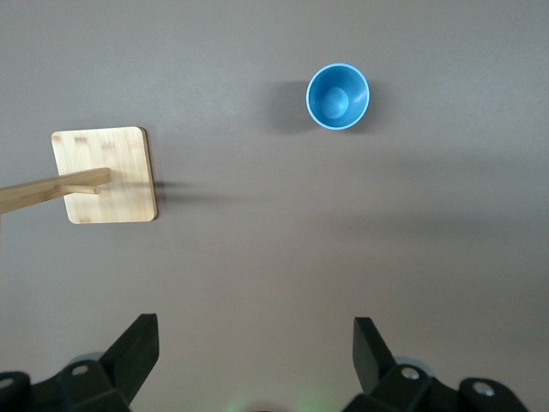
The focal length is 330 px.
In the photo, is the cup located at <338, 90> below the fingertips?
No.
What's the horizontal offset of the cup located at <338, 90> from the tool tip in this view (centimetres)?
Right by 10.2 cm.
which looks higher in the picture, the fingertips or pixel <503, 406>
The fingertips.
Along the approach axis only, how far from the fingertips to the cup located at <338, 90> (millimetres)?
355 mm.
